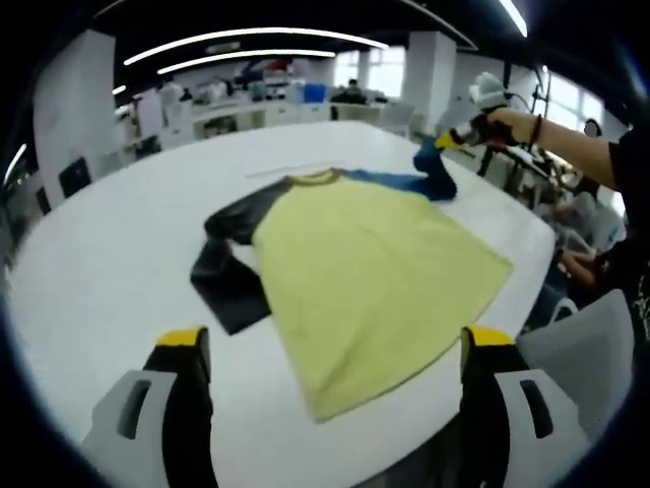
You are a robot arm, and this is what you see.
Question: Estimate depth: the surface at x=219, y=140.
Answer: Around 30.6 inches

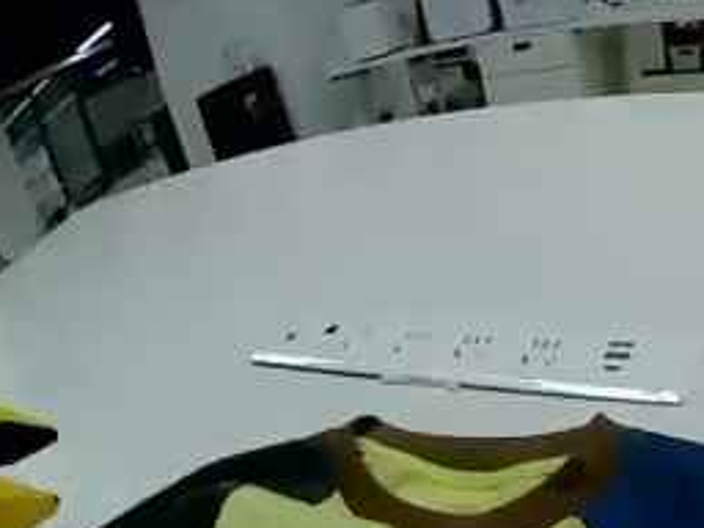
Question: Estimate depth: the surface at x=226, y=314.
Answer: Around 20.3 inches

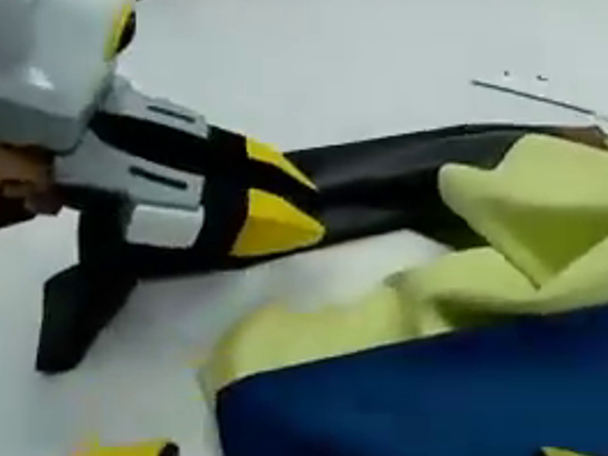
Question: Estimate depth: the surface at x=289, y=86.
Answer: Around 19.1 inches

